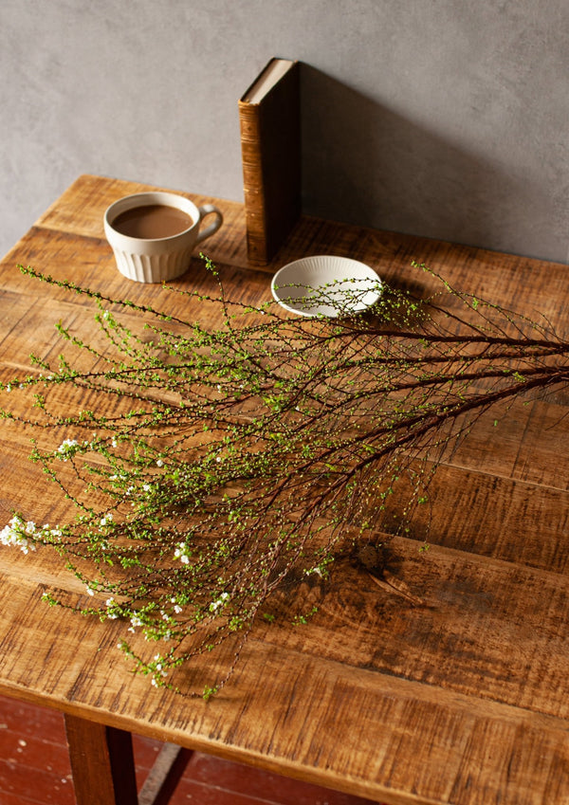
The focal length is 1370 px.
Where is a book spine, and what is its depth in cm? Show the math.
Position in the image: (252, 182)
Opposite edges: (247, 102), (258, 264)
Size in the image = √((258 - 247)² + (264 - 102)²) = 162 px
True size ≈ 17.0 cm
Depth = focal length × true size / size in the image = 1370 × 17.0 / 162 = 143.8 cm
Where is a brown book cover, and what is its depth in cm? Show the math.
Position in the image: (271, 157)
Opposite edges: (264, 264), (275, 59)
Size in the image = √((275 - 264)² + (264 - 59)²) = 205 px
True size ≈ 21.8 cm
Depth = focal length × true size / size in the image = 1370 × 21.8 / 205 = 145.7 cm
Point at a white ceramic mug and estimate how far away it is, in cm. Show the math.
Position in the image: (159, 247)
Opposite edges: (114, 253), (222, 215)
Size in the image = √((222 - 114)² + (253 - 215)²) = 114 px
True size ≈ 12.2 cm
Depth = focal length × true size / size in the image = 1370 × 12.2 / 114 = 146.6 cm
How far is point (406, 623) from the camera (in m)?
1.145
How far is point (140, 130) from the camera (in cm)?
159.9
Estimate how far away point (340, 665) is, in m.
1.120
